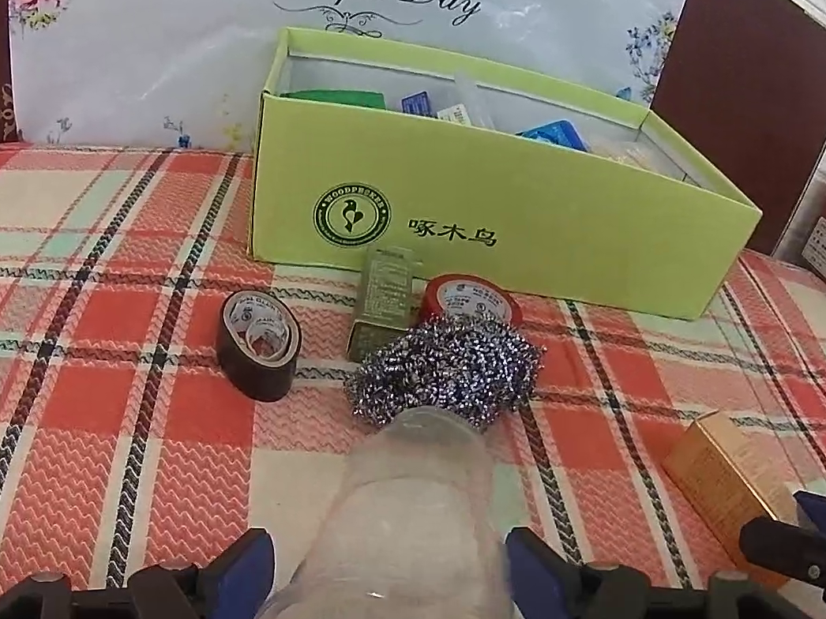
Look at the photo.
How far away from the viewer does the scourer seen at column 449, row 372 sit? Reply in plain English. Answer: From the viewpoint of this photo, the scourer seen at column 449, row 372 is 0.209 metres away.
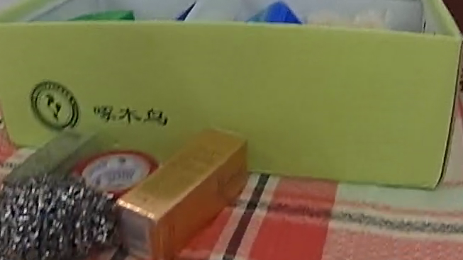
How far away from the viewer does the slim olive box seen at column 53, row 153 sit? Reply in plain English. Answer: From the viewpoint of this photo, the slim olive box seen at column 53, row 153 is 0.290 metres away.
